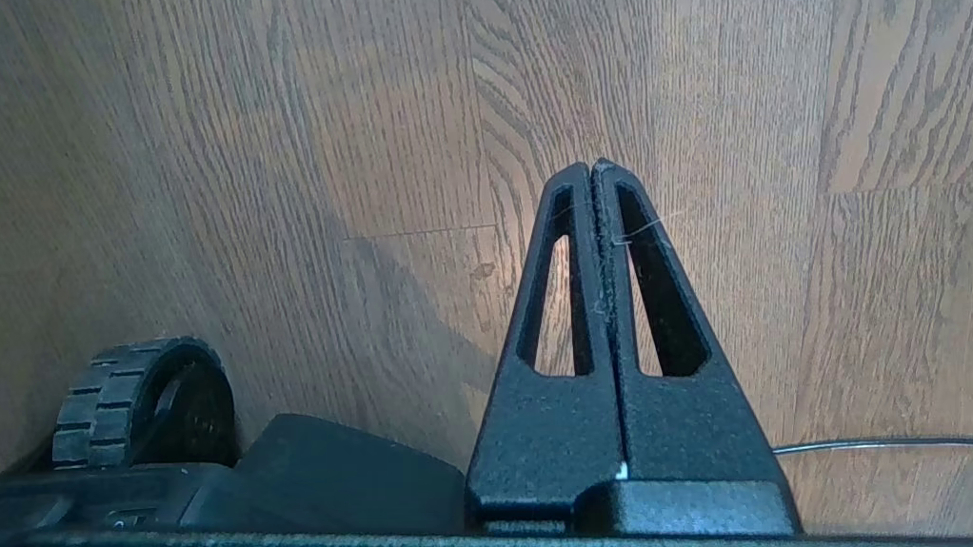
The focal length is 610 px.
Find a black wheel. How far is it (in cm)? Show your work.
Position in the image: (148, 407)
Opposite edges: (62, 405), (232, 400)
Apparent size = sqrt((232 - 62)^2 + (405 - 400)^2) = 170 px
Physical size: about 12.5 cm
Distance = focal length * physical size / apparent size = 610 * 12.5 / 170 = 44.9 cm
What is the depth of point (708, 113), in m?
0.443
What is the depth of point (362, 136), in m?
0.454
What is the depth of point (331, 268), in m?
0.499
